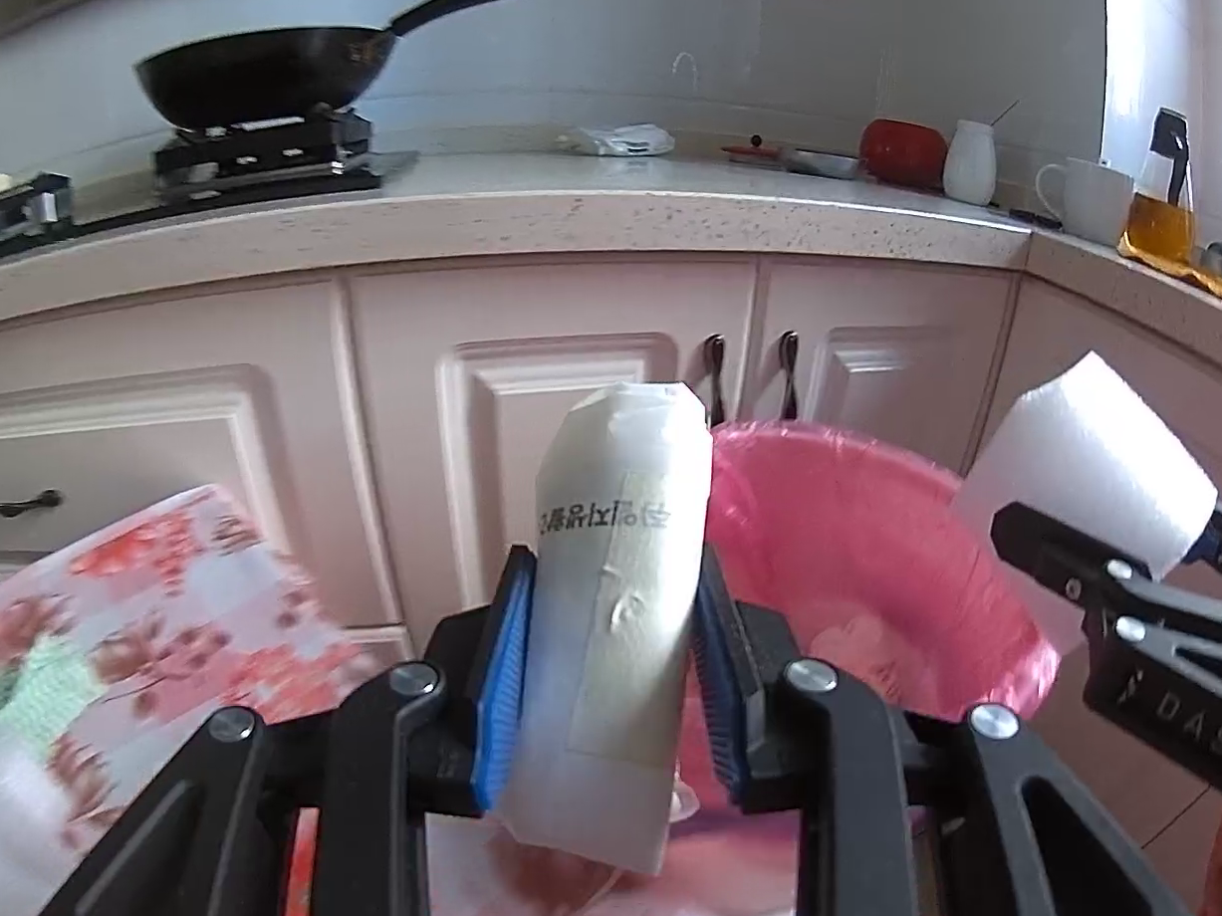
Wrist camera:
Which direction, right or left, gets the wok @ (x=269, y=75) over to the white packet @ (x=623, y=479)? Right.
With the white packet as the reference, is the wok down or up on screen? Up.
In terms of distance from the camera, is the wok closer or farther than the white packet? Farther.
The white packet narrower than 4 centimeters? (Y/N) Y.
